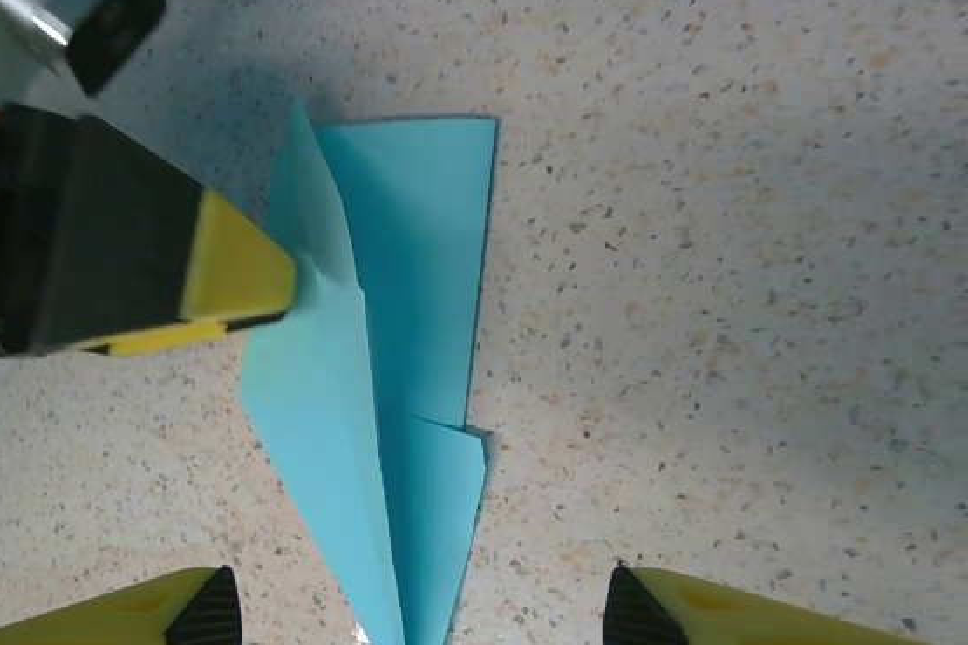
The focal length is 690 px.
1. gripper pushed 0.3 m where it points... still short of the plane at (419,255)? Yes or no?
no
